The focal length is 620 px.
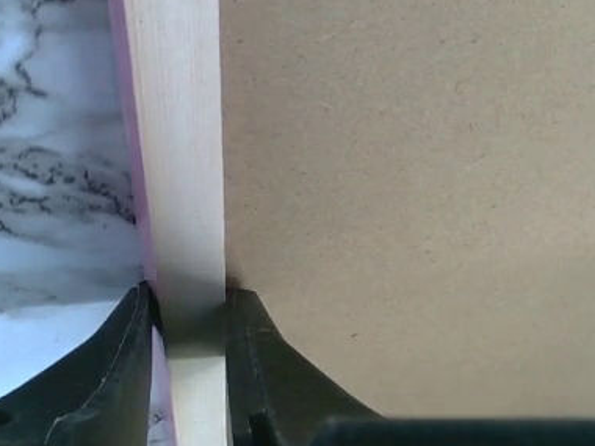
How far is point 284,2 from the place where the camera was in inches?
4.74

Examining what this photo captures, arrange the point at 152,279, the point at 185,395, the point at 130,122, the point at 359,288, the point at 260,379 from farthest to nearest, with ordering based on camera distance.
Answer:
the point at 359,288, the point at 185,395, the point at 152,279, the point at 130,122, the point at 260,379

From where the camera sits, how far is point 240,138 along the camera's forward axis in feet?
0.450

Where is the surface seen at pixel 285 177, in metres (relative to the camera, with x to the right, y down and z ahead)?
(-0.003, -0.011, 0.151)

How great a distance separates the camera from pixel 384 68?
142 mm

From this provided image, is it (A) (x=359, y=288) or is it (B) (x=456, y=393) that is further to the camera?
(B) (x=456, y=393)

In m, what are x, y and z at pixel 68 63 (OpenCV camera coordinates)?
(-0.043, -0.030, 0.110)

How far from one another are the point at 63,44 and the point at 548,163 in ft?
0.448

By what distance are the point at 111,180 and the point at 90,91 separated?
0.070 ft

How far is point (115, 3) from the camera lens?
10.3cm

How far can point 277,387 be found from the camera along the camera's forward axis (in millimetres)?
87

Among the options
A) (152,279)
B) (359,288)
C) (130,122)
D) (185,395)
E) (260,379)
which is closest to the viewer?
(260,379)

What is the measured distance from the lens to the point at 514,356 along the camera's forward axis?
234mm

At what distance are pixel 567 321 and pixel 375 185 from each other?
0.113 meters

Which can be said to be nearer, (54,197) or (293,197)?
(54,197)

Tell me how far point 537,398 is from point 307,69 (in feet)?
0.611

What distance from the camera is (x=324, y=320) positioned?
0.186 meters

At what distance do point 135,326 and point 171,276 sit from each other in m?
0.023

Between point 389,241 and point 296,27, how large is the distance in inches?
2.90

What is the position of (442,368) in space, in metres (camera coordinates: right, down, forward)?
(0.050, 0.051, 0.223)

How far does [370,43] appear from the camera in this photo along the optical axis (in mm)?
136

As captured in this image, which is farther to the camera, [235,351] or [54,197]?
[54,197]

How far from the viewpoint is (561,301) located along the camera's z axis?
0.224m
